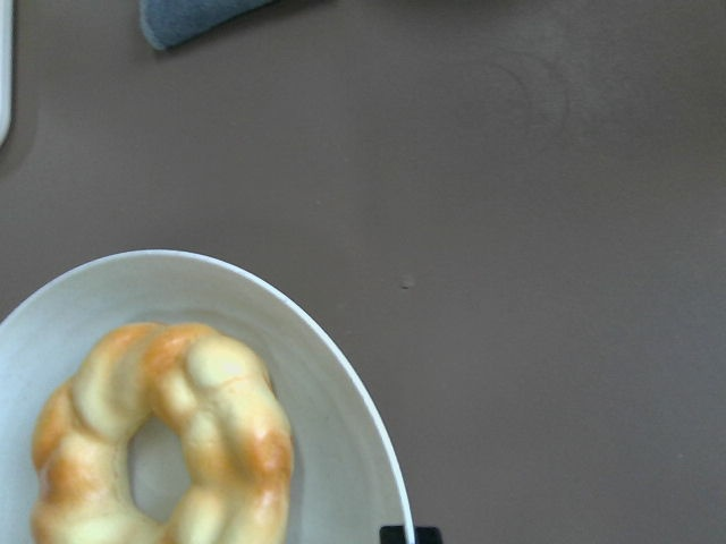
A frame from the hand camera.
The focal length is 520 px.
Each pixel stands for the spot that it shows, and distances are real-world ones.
**Question:** Pixel (602, 496) to pixel (501, 525), how far? Roughly is fine. Tell me briefly.
**Answer:** It comes to 4 cm.

**Question:** Pixel (425, 381) to pixel (448, 124), how far? Roughly is fine. Tell me briefly.
**Answer:** It comes to 12 cm.

**Question:** Pixel (580, 484) to pixel (323, 311), how far? Roughly is fine. Tell me briefly.
**Answer:** It comes to 13 cm.

